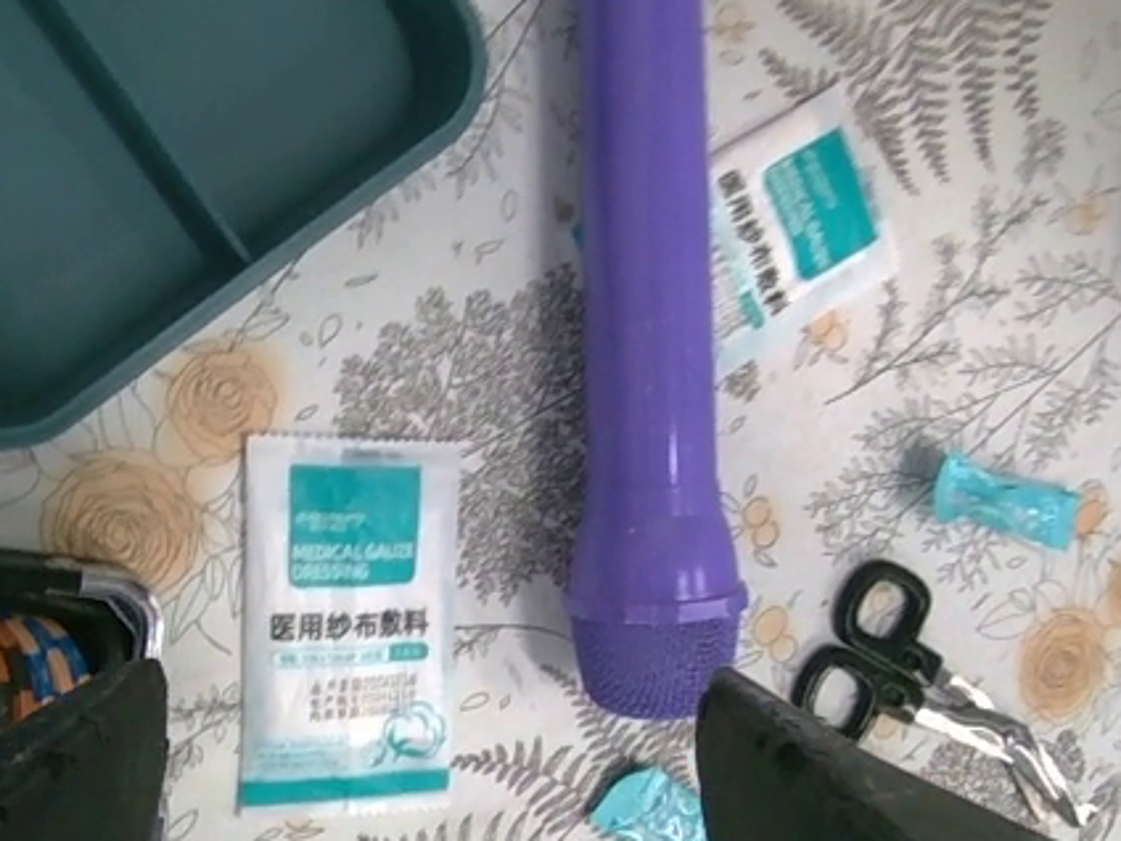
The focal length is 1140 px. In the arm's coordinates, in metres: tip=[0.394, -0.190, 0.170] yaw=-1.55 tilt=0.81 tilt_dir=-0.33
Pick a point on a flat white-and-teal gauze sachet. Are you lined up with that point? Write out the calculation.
Flat white-and-teal gauze sachet: pixel (347, 612)
Going straight down, the gripper lands at: (224, 547)
Offset right in the image: about 0.033 m
Offset up in the image: about -0.019 m
Image right, in the arm's axes = (cos(yaw), sin(yaw)) = (cos(-1.55), sin(-1.55)) = (0.021, -1.000)
Image up, in the arm's axes = (-sin(yaw), cos(yaw)) = (1.000, 0.021)
Move = offset right * image right + offset up * image up = 0.033 * (0.021, -1.000) + (-0.019) * (1.000, 0.021) = (-0.018, -0.033) m
Target = tip + move = (0.394, -0.190) + (-0.018, -0.033) = (0.376, -0.223) m
Length of the move = sqrt((-0.018)^2 + (-0.033)^2) = 0.038 m
Lined up (within 0.02 m)? 0.038 >= 0.02, so no
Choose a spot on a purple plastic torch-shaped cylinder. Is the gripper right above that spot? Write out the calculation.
Purple plastic torch-shaped cylinder: pixel (651, 297)
Going straight down, the gripper lands at: (224, 547)
Offset right in the image: about 0.102 m
Offset up in the image: about 0.064 m
Image right, in the arm's axes = (cos(yaw), sin(yaw)) = (cos(-1.55), sin(-1.55)) = (0.021, -1.000)
Image up, in the arm's axes = (-sin(yaw), cos(yaw)) = (1.000, 0.021)
Move = offset right * image right + offset up * image up = 0.102 * (0.021, -1.000) + 0.064 * (1.000, 0.021) = (0.066, -0.101) m
Target = tip + move = (0.394, -0.190) + (0.066, -0.101) = (0.460, -0.291) m
Length of the move = sqrt(0.066^2 + (-0.101)^2) = 0.121 m
Lined up (within 0.02 m)? 0.121 >= 0.02, so no
